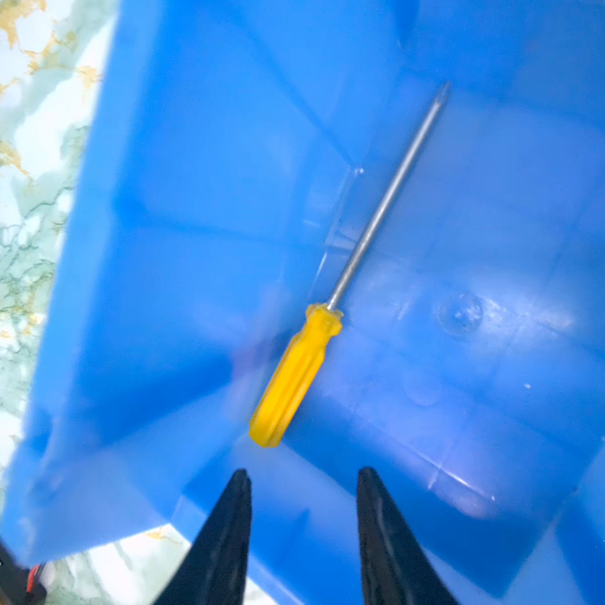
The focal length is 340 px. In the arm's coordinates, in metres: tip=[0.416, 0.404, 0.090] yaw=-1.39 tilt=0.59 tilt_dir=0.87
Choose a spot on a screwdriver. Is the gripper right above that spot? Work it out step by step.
Screwdriver: pixel (296, 374)
Spot straight below the gripper: (349, 404)
Gap right in the image ≈ -0.021 m
Gap up in the image ≈ 0.015 m
Image right, in the arm's axes = (cos(yaw), sin(yaw)) = (cos(-1.39), sin(-1.39)) = (0.180, -0.984)
Image up, in the arm's axes = (-sin(yaw), cos(yaw)) = (0.984, 0.180)
Move = gap right × image right + gap up × image up = -0.021 × (0.180, -0.984) + 0.015 × (0.984, 0.180) = (0.011, 0.023) m
Goal = tip + move = (0.416, 0.404) + (0.011, 0.023) = (0.427, 0.427) m
Length of the move = √(0.011² + 0.023²) = 0.025 m
Lined up (within 0.02 m)? 0.025 ≥ 0.02, so no
